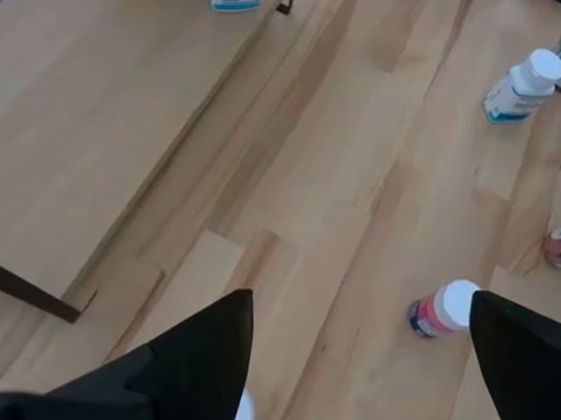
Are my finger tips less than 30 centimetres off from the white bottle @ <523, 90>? no
